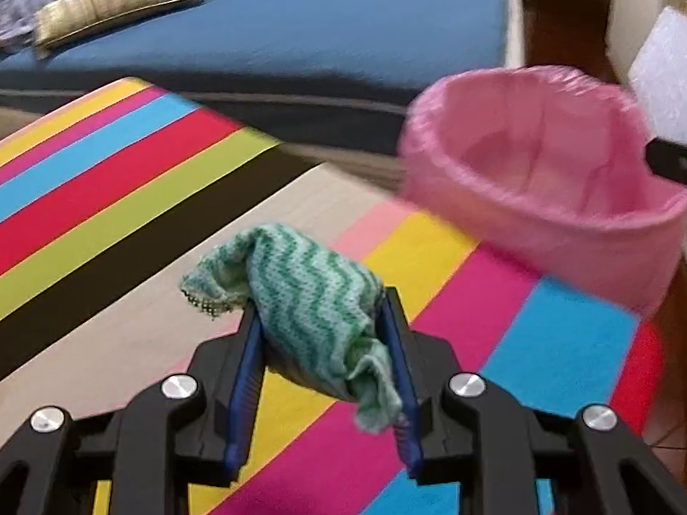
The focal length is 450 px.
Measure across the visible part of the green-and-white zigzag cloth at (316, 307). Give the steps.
Actual size: about 3.4 cm
Endpoints: (274, 369), (349, 259)
Size in the image = sqrt((349 - 274)^2 + (369 - 259)^2) = 133 px
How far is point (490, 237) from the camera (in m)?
0.25
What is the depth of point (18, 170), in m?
0.34
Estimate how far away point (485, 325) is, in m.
0.20
